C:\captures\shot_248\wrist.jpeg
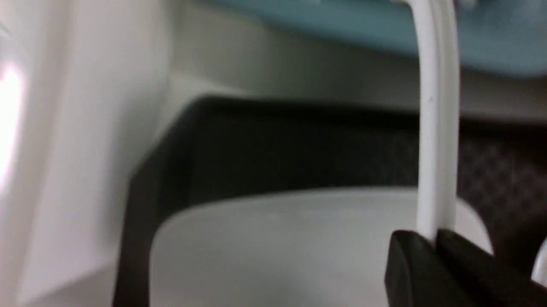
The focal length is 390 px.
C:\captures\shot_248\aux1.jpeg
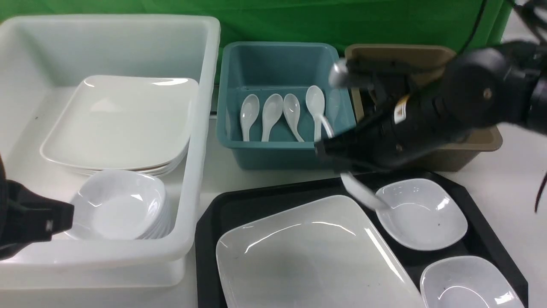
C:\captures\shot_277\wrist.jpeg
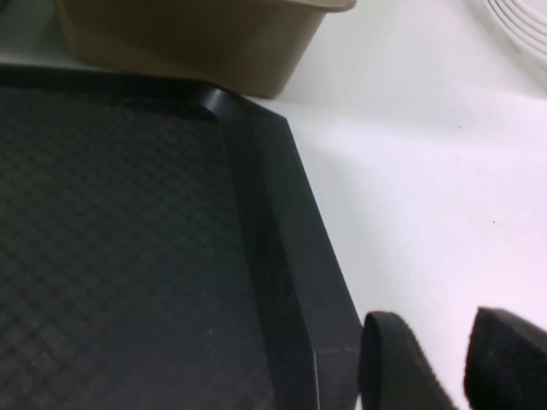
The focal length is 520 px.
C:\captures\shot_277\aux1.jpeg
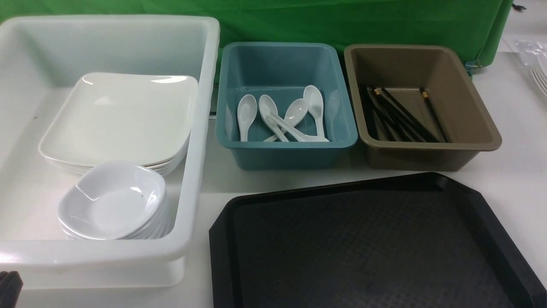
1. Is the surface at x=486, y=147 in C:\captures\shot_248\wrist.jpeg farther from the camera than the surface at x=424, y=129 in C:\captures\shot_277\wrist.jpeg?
No
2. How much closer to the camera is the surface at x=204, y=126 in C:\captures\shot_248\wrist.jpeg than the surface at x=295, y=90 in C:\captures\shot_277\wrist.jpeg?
110 mm
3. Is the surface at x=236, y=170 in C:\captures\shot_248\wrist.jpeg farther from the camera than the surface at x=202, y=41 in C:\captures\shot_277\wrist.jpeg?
No
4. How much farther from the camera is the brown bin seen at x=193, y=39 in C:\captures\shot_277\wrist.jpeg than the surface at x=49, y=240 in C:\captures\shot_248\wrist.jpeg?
114 mm
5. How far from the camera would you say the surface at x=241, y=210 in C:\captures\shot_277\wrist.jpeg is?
282 mm
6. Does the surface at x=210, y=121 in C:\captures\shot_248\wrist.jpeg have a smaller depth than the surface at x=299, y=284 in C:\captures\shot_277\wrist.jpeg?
No
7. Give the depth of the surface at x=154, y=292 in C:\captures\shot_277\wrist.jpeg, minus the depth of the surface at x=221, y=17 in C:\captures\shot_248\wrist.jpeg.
-62 mm
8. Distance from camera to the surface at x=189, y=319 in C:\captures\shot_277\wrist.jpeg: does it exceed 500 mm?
No
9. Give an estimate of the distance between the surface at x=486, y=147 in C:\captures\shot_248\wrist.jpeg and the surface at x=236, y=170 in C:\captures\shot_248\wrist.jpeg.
166 mm
